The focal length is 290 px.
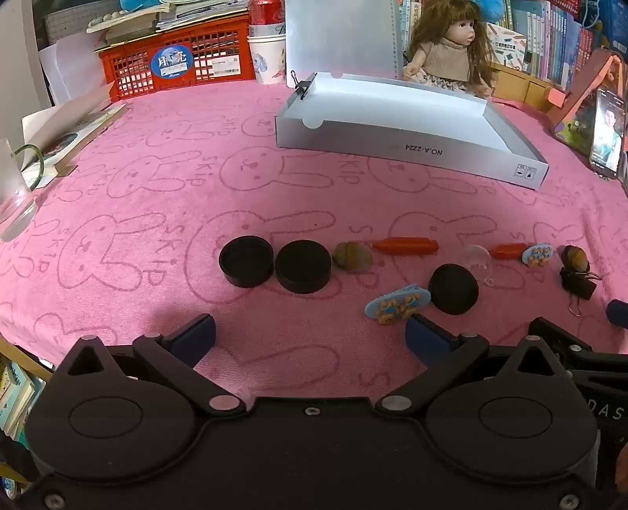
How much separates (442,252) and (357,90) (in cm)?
34.5

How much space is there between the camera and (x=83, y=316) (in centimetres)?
15.2

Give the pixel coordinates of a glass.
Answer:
[16,196]

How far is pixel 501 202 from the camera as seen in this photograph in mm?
236

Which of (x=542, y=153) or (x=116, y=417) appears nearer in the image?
(x=116, y=417)

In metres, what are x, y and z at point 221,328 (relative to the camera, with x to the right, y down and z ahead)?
(-0.051, 0.046, 0.155)

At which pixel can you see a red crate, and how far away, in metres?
[177, 59], 0.485 metres

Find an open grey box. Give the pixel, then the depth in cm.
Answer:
[408,151], 26.4 cm

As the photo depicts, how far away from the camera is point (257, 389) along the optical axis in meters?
0.132

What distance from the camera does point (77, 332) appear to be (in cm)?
14.3

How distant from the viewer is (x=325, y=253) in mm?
178

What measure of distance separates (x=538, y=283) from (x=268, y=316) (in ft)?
0.647

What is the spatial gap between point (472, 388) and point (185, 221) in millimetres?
214

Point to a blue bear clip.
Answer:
[397,304]

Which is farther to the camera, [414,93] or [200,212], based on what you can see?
[414,93]

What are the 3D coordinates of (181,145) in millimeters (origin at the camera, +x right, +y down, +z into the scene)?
(-154, -119, 307)

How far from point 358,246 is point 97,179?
0.303 m

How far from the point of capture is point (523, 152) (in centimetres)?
28.4

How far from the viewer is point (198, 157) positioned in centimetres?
28.4

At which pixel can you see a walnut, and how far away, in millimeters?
[352,256], 175 millimeters

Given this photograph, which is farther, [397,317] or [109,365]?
[397,317]

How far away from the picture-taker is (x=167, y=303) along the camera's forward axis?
16.4 centimetres

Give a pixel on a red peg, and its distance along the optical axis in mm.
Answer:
[405, 246], 187 mm
